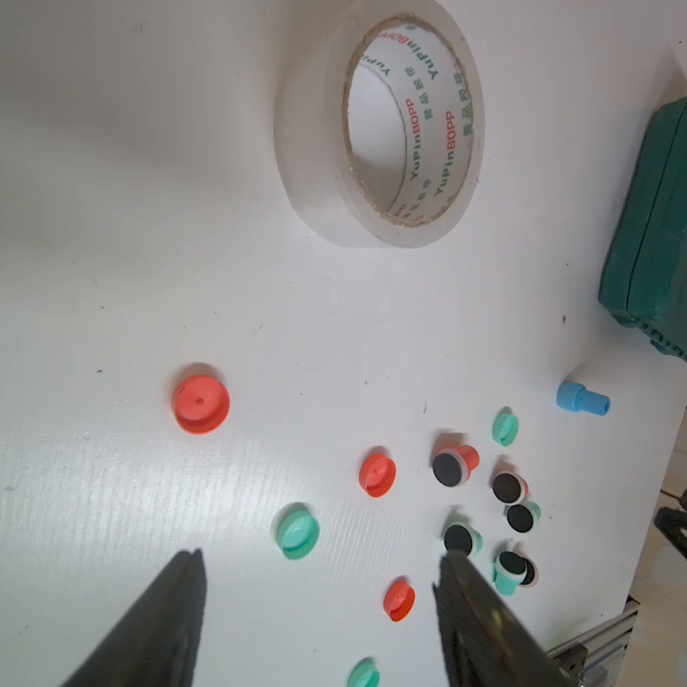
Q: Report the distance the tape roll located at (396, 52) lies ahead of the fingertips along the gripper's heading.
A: Roughly 17.0 cm ahead of the tips.
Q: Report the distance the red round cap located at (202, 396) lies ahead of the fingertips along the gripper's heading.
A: Roughly 10.0 cm ahead of the tips.
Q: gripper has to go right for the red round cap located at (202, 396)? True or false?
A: false
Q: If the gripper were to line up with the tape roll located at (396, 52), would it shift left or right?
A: It's right for the tape roll located at (396, 52).
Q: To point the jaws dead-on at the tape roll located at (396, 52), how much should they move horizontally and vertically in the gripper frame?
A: It's 3.6 cm right and 12.1 cm up in the gripper's frame.
